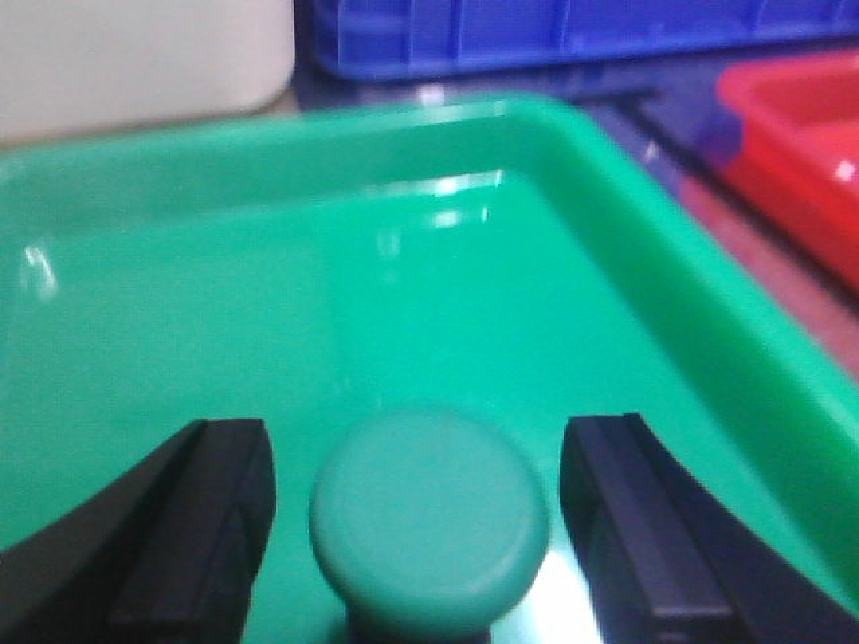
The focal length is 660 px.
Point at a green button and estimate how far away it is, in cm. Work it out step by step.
Pixel: (431, 517)
Opposite edges: (310, 525), (546, 525)
Apparent size = 546 - 310 = 236 px
Real size ~ 3.6 cm
Depth = focal length * real size / apparent size = 660 * 3.6 / 236 = 10.1 cm
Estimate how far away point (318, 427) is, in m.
0.207
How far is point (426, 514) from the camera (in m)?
0.101
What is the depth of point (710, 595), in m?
0.069
